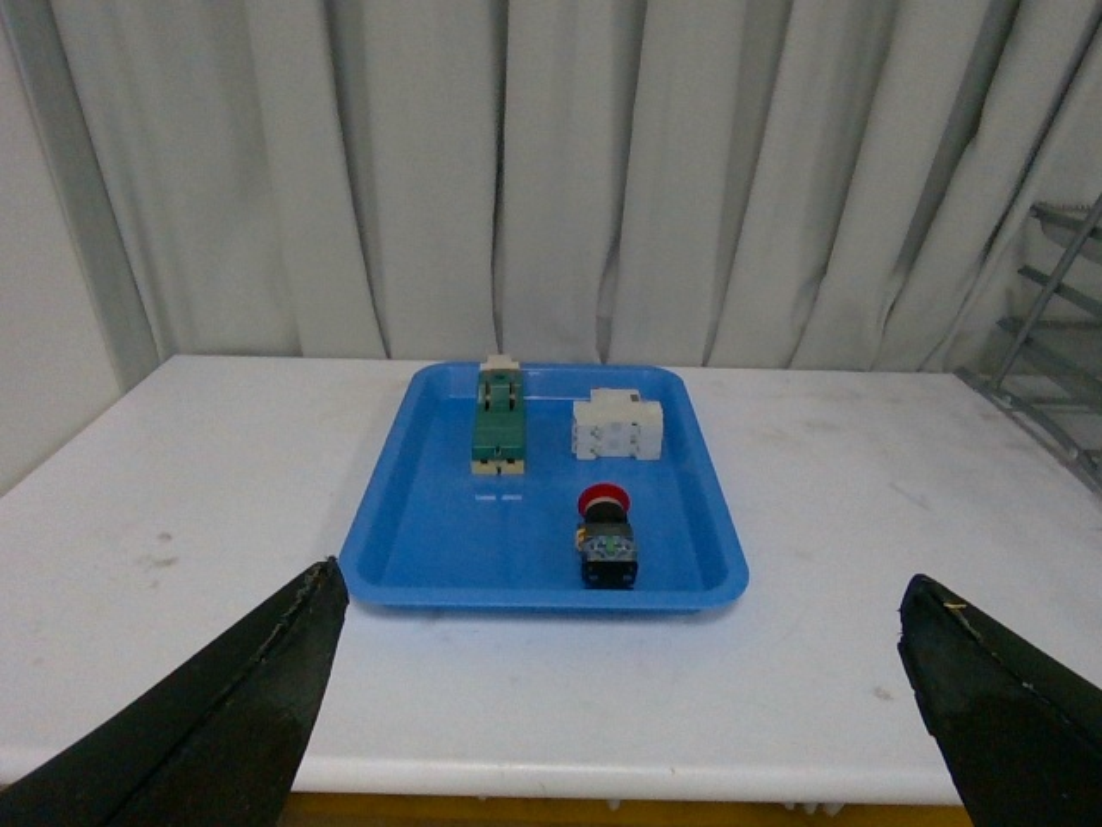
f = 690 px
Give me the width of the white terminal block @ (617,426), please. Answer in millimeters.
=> I'd say 74 millimeters.
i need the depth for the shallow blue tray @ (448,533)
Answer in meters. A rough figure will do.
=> The camera is 0.51 meters from the shallow blue tray @ (448,533).
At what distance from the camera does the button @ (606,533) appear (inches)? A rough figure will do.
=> 18 inches from the camera.
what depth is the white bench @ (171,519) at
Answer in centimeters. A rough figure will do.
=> Approximately 52 centimeters.
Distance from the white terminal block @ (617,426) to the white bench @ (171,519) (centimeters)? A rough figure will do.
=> I'd say 36 centimeters.
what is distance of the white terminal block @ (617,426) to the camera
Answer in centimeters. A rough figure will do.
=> Looks like 58 centimeters.
